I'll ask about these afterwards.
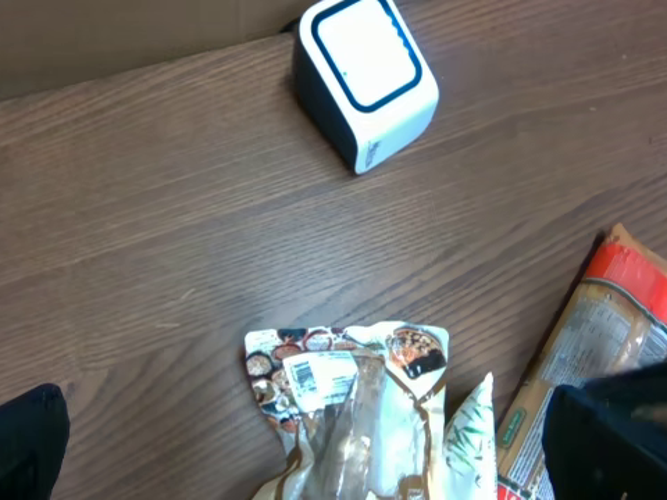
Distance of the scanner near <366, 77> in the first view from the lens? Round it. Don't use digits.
thirty-five centimetres

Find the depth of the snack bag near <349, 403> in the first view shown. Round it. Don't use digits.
thirty-one centimetres

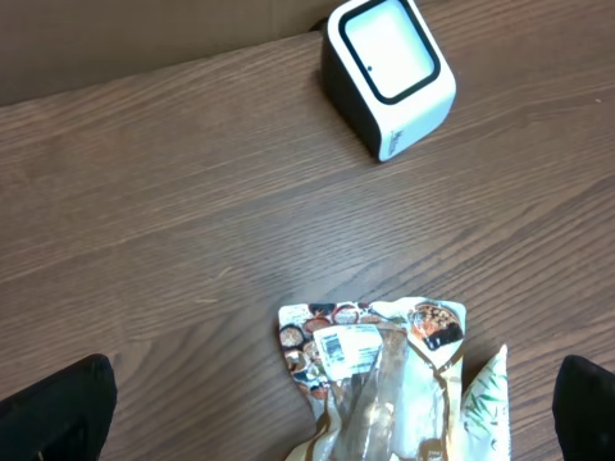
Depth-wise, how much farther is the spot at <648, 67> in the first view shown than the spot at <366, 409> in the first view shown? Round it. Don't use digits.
nineteen centimetres

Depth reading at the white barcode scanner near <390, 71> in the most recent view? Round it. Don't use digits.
thirty-five centimetres

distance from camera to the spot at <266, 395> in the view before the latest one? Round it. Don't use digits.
thirty-two centimetres

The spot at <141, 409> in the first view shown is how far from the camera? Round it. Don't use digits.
thirty-three centimetres

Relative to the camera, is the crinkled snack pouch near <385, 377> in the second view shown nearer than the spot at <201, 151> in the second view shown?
yep

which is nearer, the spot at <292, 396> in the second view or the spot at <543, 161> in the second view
the spot at <292, 396> in the second view

